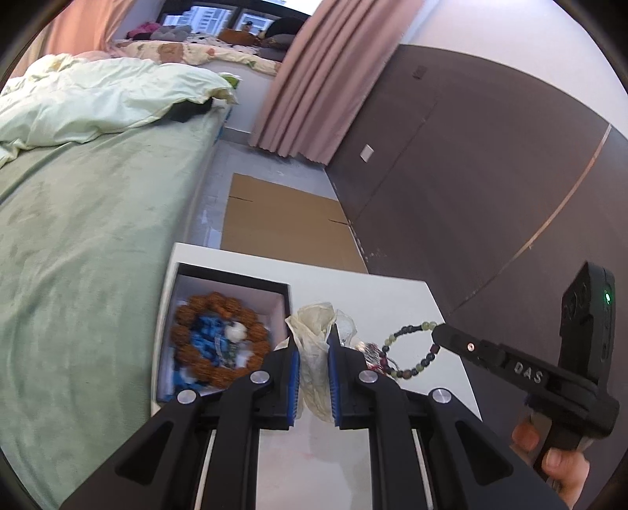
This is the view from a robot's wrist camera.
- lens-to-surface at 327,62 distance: 40.6 in
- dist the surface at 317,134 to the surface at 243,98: 22.5 in
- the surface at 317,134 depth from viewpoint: 57.8 in
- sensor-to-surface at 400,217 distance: 39.9 in
